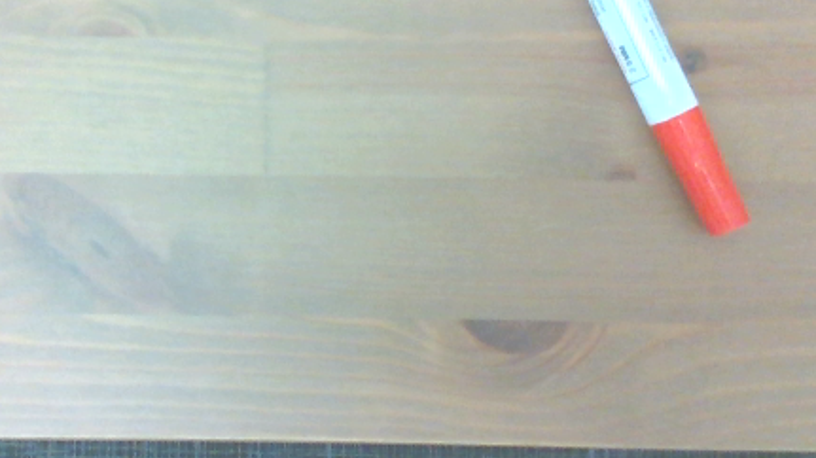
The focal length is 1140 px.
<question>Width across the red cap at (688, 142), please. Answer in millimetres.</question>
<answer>13 millimetres</answer>
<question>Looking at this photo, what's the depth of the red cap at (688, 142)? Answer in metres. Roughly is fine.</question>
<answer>0.35 metres</answer>
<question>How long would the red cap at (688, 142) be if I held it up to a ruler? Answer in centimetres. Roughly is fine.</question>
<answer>4 centimetres</answer>
